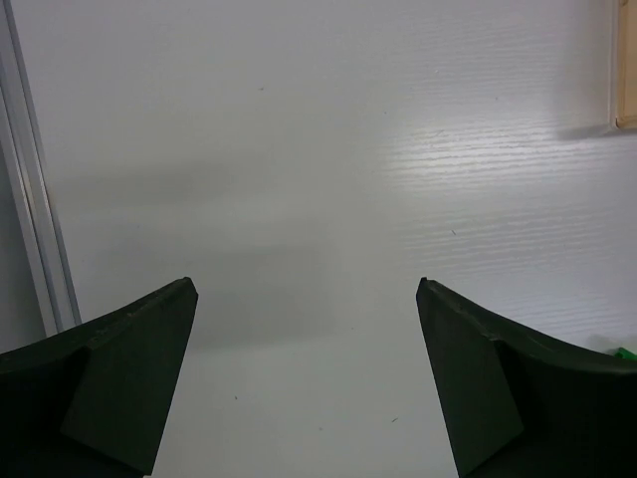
Camera-to-metal rail seen at 35,199 range? Answer in centimeters. Return JSON.

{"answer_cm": 27.9}

Is the metal rail seen at 35,199 left or right of the robot hand? Return JSON.

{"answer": "left"}

